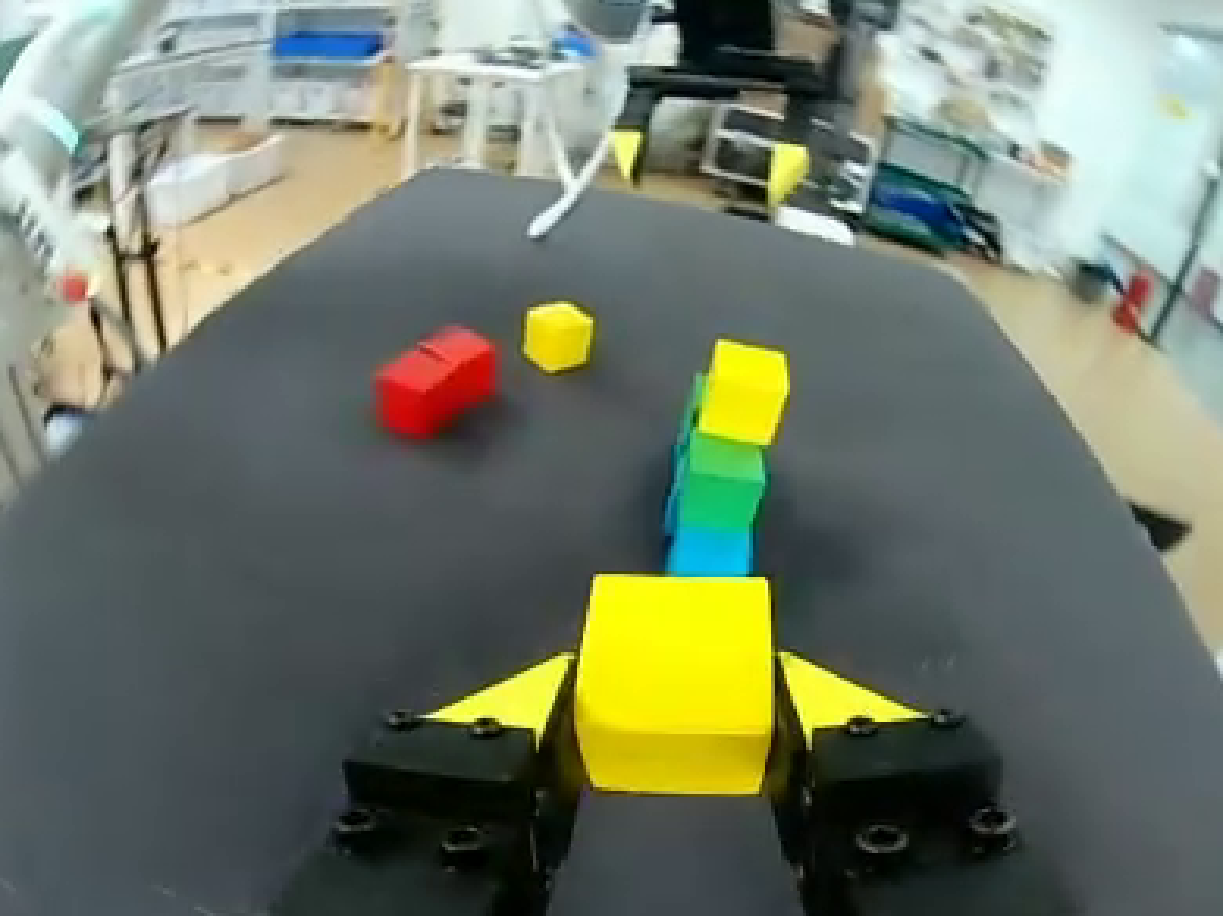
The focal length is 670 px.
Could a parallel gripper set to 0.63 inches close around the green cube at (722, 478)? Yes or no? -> no
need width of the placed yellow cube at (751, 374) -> 1.2 inches
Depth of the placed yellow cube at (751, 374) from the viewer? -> 10.4 inches
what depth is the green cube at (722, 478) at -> 10.1 inches
